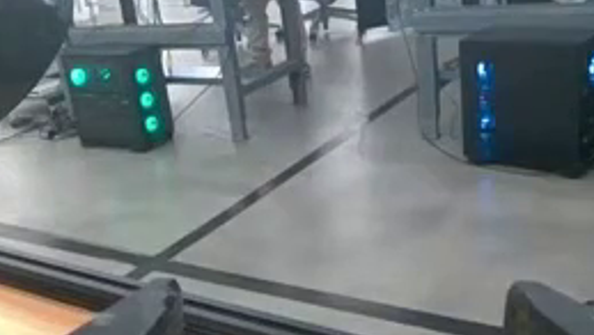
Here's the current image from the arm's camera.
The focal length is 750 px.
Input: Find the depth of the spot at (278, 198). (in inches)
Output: 111.5
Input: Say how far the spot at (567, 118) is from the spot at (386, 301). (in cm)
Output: 106.3
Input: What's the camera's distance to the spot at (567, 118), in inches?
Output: 103.8
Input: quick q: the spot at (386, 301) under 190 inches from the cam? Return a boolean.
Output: true
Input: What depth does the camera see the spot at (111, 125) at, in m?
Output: 3.625
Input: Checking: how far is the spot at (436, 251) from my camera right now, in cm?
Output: 229.9
